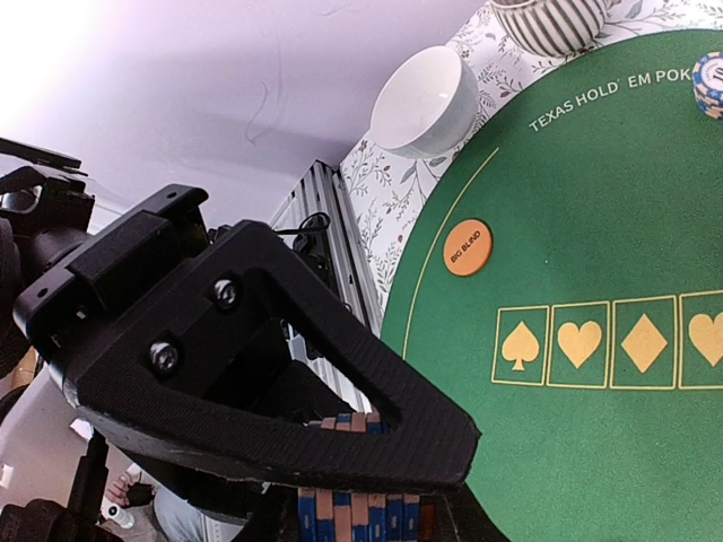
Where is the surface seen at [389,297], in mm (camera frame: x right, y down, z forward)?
(25, 28, 381)

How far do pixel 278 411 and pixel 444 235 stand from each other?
0.254m

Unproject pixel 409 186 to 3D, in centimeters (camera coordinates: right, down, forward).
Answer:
(4.9, -8.8, 40.6)

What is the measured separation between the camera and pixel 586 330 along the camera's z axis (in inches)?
8.64

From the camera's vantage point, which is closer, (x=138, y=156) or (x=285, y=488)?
(x=285, y=488)

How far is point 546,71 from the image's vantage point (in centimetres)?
29.4

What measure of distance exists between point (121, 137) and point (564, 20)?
1.963 feet

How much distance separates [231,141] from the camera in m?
0.554

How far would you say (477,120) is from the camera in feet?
1.146

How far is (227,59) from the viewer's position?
17.69 inches

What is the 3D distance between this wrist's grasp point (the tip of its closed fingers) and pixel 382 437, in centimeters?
3.7

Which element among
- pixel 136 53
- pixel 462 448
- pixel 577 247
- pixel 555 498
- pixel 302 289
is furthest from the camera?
pixel 136 53

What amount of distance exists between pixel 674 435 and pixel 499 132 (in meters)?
0.280

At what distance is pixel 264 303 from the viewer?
0.093 metres

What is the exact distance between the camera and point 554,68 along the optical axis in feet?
0.943

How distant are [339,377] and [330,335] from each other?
346 mm

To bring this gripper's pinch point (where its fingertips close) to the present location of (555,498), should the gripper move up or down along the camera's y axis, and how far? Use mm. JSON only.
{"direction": "down", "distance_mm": 95}

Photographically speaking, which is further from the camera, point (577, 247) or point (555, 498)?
point (577, 247)

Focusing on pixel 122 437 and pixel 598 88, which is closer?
pixel 122 437

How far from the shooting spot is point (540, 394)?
23.2 centimetres

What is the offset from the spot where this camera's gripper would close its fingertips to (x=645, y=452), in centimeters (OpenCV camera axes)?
(16.2, 5.4, 7.1)

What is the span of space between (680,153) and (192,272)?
0.922 feet

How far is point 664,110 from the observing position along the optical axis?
19.9 cm

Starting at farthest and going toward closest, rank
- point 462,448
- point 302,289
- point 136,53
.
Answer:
point 136,53
point 302,289
point 462,448

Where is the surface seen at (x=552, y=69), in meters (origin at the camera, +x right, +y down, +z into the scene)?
(0.171, -0.181, 0.288)

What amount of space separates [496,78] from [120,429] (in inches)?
15.88

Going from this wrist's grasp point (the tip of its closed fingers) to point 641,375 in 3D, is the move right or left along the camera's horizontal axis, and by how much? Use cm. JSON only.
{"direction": "right", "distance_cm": 16.3}
